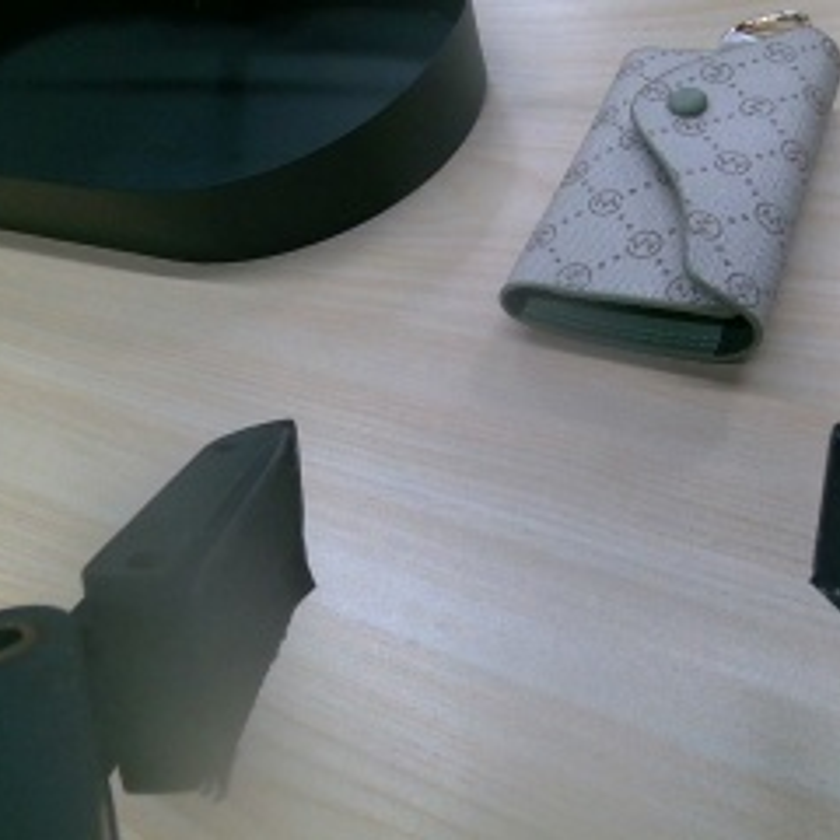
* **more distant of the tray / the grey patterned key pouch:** The tray.
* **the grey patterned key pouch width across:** 2.4 in.
